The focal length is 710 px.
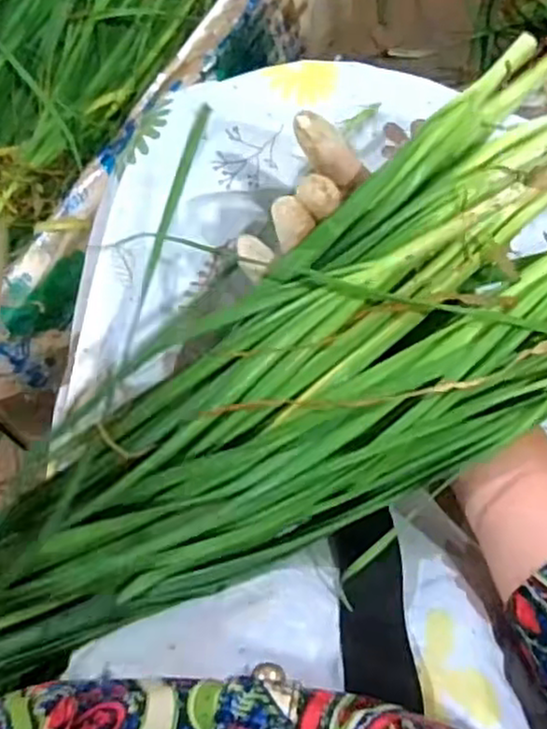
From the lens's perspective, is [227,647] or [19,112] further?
[19,112]

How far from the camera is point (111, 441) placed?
36.1 centimetres

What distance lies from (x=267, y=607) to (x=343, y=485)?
62 mm

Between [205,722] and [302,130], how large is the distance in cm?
24.3

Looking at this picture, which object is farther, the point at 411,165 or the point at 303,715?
the point at 411,165

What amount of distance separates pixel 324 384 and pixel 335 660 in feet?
0.385

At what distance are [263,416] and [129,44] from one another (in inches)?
22.14

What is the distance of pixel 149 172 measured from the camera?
41.5 centimetres

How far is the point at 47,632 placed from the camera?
347 mm

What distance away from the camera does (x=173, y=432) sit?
0.352 m

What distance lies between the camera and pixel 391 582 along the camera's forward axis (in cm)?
34.6

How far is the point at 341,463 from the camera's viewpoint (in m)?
0.322

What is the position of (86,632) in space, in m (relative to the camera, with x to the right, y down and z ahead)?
(-0.090, 0.128, 0.346)

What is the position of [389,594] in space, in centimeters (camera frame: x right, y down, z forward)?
(5.5, 10.7, 34.0)

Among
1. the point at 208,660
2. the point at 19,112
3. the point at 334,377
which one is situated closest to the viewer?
the point at 208,660

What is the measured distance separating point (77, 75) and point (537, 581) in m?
0.677

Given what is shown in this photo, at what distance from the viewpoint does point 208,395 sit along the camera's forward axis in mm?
344

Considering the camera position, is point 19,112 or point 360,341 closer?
point 360,341

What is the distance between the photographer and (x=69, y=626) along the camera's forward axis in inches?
13.70

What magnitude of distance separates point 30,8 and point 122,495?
0.624 m

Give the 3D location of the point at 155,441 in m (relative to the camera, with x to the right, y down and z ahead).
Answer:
(-0.059, 0.037, 0.354)

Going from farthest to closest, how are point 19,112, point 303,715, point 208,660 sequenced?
point 19,112 → point 208,660 → point 303,715

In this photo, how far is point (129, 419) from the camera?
362mm
